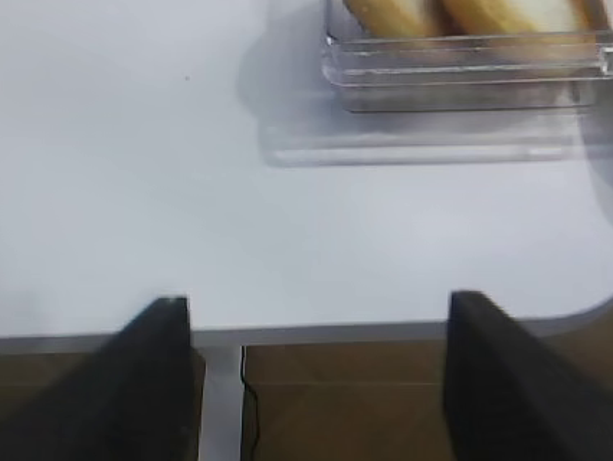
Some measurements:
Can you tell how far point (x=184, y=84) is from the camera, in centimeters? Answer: 35.7 centimeters
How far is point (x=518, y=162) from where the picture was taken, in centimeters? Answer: 31.5 centimeters
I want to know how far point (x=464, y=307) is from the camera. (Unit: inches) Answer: 4.4 inches
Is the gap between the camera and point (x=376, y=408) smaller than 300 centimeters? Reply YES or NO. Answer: YES
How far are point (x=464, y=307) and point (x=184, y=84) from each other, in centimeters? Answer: 27.4 centimeters
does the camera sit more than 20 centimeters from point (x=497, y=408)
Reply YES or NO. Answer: NO
